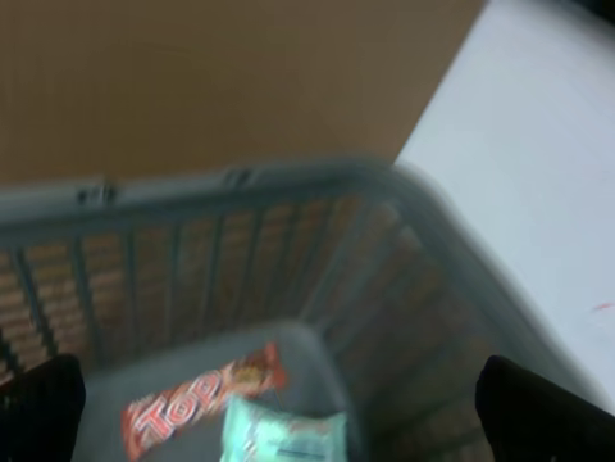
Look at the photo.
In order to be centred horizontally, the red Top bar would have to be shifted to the right.
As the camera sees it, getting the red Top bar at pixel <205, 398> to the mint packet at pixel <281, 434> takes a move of 0.079 metres right, 0.031 metres down and 0.014 metres back.
